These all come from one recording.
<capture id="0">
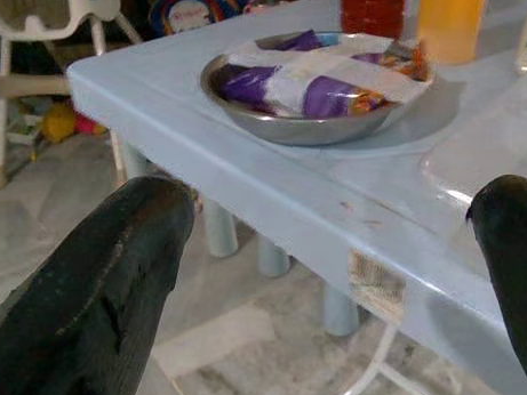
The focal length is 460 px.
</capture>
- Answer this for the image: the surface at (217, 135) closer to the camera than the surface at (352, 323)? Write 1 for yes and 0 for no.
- 1
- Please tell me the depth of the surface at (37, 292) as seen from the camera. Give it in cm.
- roughly 6.3 centimeters
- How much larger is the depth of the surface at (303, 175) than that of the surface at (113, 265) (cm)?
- roughly 20.8 centimeters
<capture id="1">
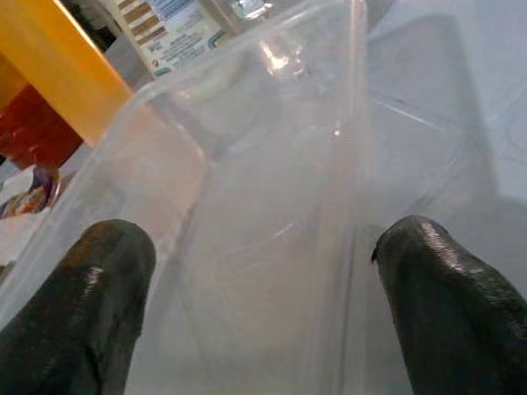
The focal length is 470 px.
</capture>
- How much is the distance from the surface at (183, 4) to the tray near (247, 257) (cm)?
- roughly 15.5 centimeters
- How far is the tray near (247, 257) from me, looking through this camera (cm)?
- roughly 15.7 centimeters
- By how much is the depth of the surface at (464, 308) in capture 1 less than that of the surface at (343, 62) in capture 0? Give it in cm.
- 25.0 centimeters
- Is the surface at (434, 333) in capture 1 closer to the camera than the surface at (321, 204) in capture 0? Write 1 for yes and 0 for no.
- 1
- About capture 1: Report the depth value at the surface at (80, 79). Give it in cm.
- roughly 29.9 centimeters
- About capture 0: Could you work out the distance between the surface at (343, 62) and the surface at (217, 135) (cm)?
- roughly 10.2 centimeters
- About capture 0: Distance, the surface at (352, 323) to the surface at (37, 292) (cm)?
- roughly 98.4 centimeters
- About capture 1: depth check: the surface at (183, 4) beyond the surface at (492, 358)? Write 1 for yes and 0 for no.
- 1
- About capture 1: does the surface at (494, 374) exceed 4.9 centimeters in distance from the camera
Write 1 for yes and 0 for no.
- 1
